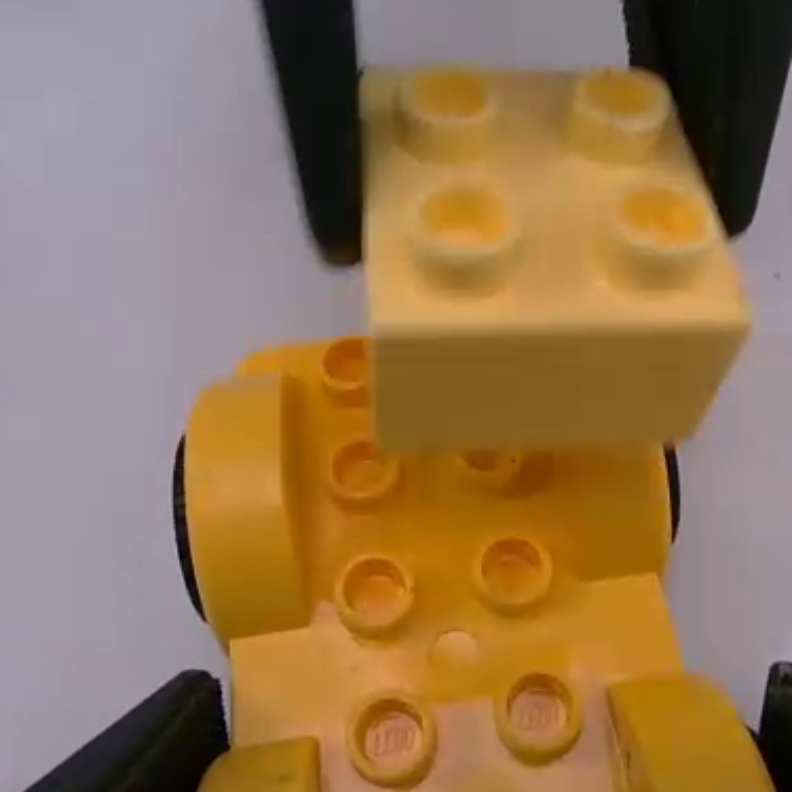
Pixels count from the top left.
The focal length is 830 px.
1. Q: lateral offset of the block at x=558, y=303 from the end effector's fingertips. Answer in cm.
right 0.5
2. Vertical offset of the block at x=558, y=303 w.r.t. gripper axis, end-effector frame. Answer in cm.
up 5.2
